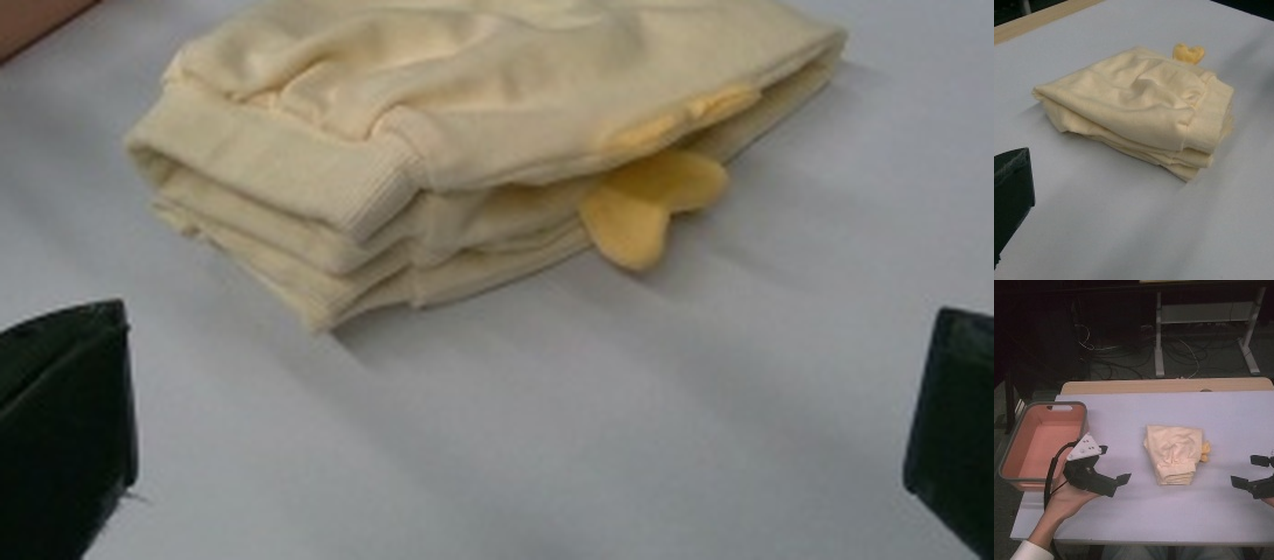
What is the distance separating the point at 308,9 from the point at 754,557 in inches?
8.41

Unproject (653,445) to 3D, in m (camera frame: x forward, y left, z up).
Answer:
(0.206, -0.039, -0.042)

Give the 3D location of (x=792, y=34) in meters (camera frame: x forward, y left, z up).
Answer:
(0.248, -0.090, 0.076)

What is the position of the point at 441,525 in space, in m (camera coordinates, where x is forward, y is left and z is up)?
(0.202, 0.014, -0.063)

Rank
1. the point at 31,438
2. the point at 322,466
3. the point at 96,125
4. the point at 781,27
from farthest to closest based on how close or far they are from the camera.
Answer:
the point at 96,125 > the point at 781,27 > the point at 322,466 > the point at 31,438

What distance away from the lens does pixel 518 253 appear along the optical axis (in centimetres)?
23.8

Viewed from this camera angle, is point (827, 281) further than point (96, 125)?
No

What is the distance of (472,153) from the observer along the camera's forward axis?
0.20 meters

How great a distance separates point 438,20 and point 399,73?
40 mm

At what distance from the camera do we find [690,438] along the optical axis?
205mm

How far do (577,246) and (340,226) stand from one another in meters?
0.08

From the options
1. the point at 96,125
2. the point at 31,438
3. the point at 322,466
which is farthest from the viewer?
the point at 96,125

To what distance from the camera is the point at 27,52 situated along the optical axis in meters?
0.40

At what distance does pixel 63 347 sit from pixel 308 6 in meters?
0.22

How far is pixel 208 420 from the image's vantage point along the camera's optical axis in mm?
236

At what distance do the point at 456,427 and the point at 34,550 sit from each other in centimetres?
15.6

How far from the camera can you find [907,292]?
0.717 ft

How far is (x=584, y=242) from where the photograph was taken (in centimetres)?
24.6

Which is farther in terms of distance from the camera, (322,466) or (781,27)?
(781,27)

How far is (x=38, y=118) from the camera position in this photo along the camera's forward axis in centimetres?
35.9

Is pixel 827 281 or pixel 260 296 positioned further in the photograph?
pixel 260 296

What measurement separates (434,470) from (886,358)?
120mm

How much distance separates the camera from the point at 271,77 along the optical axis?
22.8cm
